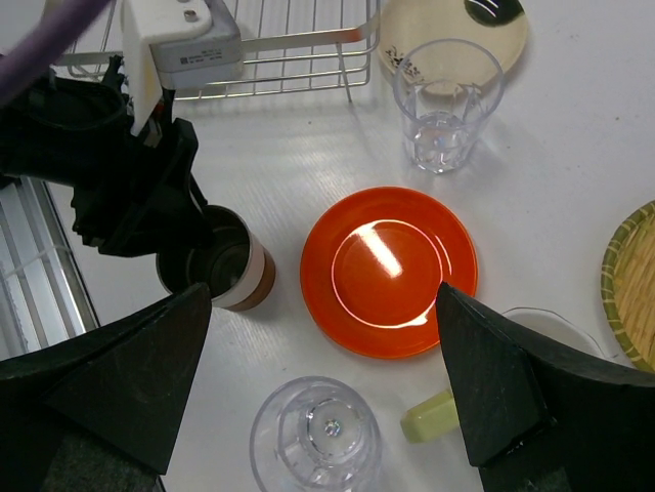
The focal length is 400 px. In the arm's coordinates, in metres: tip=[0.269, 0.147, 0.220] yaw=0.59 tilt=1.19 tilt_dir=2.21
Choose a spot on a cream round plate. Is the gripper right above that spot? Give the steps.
Cream round plate: pixel (412, 23)
Going straight down, the gripper lands at: (364, 338)
Error right in the picture ~ 0.059 m
Error up in the picture ~ 0.331 m
Picture right, in the arm's axes = (cos(yaw), sin(yaw)) = (cos(0.59), sin(0.59)) = (0.831, 0.556)
Picture up, in the arm's axes = (-sin(yaw), cos(yaw)) = (-0.556, 0.831)
Move = error right * picture right + error up * picture up = 0.059 * (0.831, 0.556) + 0.331 * (-0.556, 0.831) = (-0.135, 0.308) m
Target = tip + move = (0.269, 0.147) + (-0.135, 0.308) = (0.134, 0.455) m
Length of the move = sqrt((-0.135)**2 + 0.308**2) = 0.336 m
Lined up (within 0.02 m)? 0.336 >= 0.02, so no
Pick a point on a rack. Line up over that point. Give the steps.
Rack: pixel (303, 45)
Going straight down, the gripper lands at: (364, 338)
Error right in the picture ~ -0.036 m
Error up in the picture ~ 0.219 m
Picture right, in the arm's axes = (cos(yaw), sin(yaw)) = (cos(0.59), sin(0.59)) = (0.831, 0.556)
Picture up, in the arm's axes = (-sin(yaw), cos(yaw)) = (-0.556, 0.831)
Move = error right * picture right + error up * picture up = -0.036 * (0.831, 0.556) + 0.219 * (-0.556, 0.831) = (-0.152, 0.162) m
Target = tip + move = (0.269, 0.147) + (-0.152, 0.162) = (0.117, 0.309) m
Length of the move = sqrt((-0.152)**2 + 0.162**2) = 0.222 m
Lined up already (within 0.02 m)? 0.222 >= 0.02, so no
